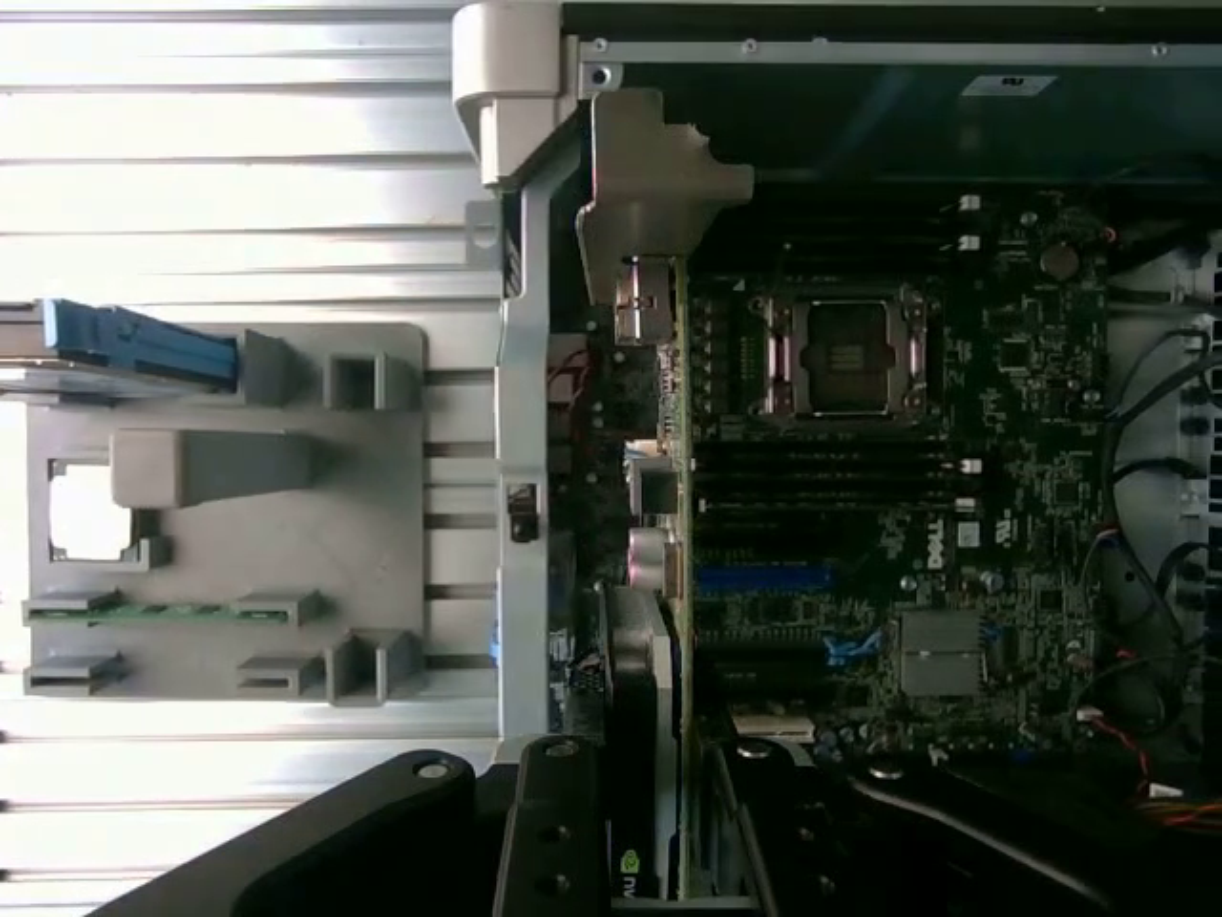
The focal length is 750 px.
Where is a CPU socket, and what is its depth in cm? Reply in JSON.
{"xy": [846, 344], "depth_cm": 39.7}
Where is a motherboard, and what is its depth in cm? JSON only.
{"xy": [892, 409], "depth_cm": 39.6}
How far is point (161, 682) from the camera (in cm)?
41.6
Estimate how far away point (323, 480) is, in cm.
41.5
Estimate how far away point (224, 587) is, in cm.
41.5
